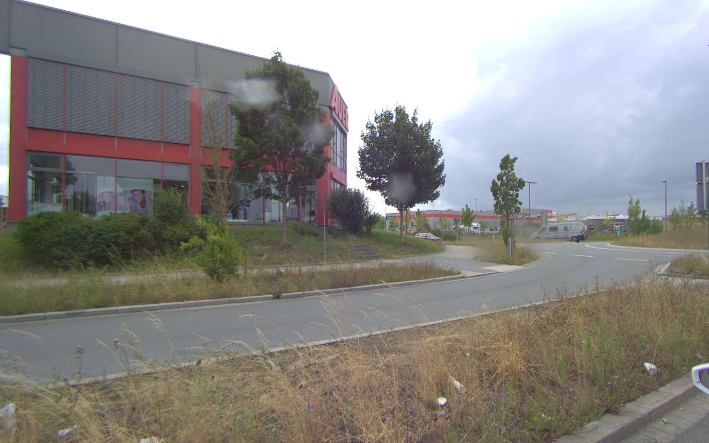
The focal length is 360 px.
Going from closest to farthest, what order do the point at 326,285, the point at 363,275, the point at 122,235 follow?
the point at 326,285 < the point at 363,275 < the point at 122,235

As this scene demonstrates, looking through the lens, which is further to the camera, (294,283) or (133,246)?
(133,246)

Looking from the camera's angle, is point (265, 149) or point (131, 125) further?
point (131, 125)

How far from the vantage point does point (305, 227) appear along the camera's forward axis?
22.1 meters

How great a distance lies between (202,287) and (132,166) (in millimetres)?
21670

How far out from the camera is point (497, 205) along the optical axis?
2453cm

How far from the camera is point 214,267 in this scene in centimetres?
930

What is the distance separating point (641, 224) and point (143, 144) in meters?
65.6

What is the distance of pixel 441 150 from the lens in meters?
21.4

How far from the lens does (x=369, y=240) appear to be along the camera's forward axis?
63.8ft

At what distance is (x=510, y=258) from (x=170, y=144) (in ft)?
63.8

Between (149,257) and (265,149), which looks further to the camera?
(265,149)

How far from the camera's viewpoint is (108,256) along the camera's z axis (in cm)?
1279

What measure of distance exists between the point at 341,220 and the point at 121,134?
13413 millimetres

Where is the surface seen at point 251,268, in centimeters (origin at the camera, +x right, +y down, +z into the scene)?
(-376, 153, 1296)

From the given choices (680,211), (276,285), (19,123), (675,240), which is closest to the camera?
(276,285)

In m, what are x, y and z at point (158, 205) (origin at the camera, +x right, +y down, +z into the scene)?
(-8.04, -0.72, 14.71)

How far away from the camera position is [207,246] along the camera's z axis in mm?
9275

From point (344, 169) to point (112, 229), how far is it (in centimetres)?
2188

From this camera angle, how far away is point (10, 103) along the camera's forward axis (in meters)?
17.9

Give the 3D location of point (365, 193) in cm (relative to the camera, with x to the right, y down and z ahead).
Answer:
(50, -191, 2399)

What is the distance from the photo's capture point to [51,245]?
1166 centimetres

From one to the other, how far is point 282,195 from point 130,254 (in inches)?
271
